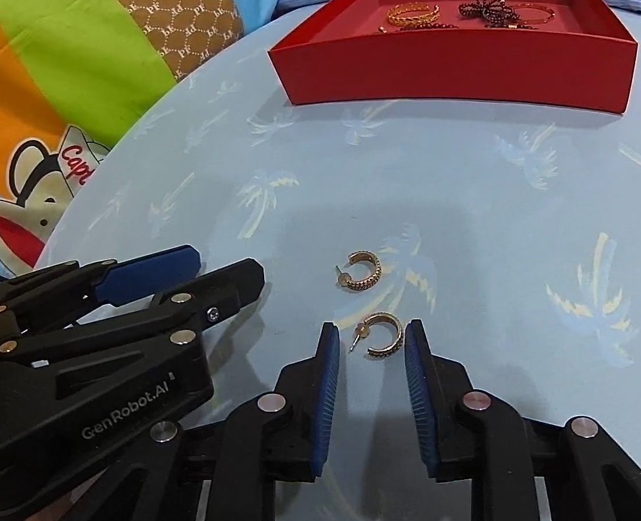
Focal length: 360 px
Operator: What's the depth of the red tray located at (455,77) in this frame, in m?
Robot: Roughly 0.18 meters.
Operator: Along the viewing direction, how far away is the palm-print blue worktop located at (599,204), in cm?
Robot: Roughly 13 centimeters from the viewpoint.
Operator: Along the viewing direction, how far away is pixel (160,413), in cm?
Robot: 7 centimeters.
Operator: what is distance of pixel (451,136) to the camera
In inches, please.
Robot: I'd say 7 inches.
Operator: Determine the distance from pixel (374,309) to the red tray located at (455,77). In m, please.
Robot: Roughly 0.15 meters.
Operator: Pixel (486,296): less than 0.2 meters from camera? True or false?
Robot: True.
